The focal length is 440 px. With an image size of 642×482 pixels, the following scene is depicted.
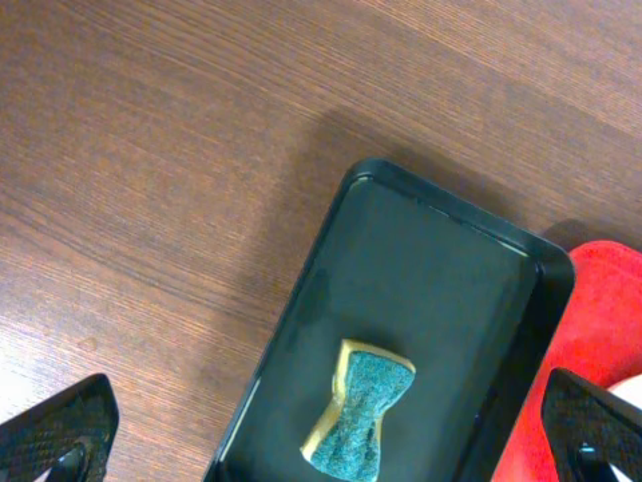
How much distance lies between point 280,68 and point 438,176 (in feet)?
0.497

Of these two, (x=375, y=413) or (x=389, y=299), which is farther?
(x=389, y=299)

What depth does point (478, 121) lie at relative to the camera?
0.354m

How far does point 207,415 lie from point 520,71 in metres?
0.374

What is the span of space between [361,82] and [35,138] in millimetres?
250

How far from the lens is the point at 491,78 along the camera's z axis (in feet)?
1.170

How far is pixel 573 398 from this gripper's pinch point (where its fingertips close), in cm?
4.9

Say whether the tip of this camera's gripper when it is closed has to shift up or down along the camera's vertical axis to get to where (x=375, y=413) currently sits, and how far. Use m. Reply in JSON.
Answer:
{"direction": "down", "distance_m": 0.089}

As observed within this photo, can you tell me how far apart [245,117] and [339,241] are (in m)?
0.120

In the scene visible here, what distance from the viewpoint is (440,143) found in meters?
0.351

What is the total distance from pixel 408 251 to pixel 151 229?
0.645ft

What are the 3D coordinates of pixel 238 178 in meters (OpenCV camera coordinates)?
(-0.063, -0.048, 0.336)

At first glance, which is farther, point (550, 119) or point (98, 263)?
point (550, 119)

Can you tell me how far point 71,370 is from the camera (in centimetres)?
32.0

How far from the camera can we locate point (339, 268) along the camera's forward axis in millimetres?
336

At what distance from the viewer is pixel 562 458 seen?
0.086 m

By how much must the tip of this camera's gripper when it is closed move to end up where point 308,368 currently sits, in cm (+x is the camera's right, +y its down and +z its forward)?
(-1.1, 6.4, 23.7)

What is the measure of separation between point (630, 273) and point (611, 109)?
14.2 centimetres

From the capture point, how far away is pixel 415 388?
33.8 cm

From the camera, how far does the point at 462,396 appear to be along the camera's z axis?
34.0 centimetres

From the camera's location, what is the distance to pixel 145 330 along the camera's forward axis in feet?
1.067

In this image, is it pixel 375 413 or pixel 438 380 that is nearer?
pixel 375 413

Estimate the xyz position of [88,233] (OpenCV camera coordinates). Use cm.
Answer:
(-17.1, -0.5, 32.4)

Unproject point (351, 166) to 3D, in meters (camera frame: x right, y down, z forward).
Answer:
(0.024, -0.058, 0.343)

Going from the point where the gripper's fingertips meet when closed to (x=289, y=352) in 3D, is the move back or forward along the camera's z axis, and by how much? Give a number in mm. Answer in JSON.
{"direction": "forward", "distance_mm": 236}
